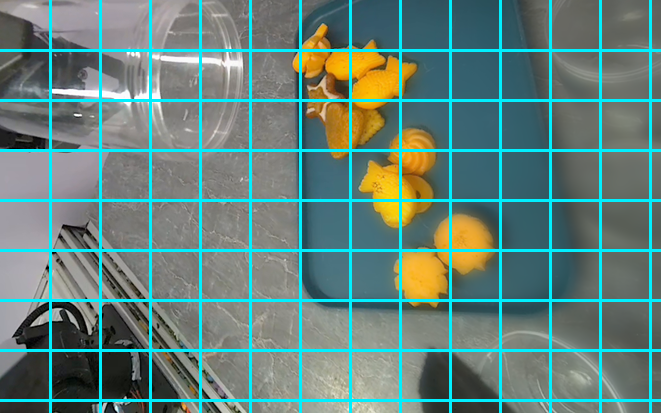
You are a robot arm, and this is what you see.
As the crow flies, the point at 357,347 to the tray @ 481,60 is 0.259 m.
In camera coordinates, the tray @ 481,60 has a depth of 0.399 m.
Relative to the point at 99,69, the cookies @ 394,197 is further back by 0.254 m.
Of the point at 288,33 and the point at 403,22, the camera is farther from the point at 288,33.
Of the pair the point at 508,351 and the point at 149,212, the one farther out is the point at 149,212.
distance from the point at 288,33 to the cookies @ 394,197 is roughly 0.252 m
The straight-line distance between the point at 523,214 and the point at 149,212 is 0.467 m.
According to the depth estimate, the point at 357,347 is 0.421 m from the camera.
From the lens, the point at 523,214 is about 0.369 m away.
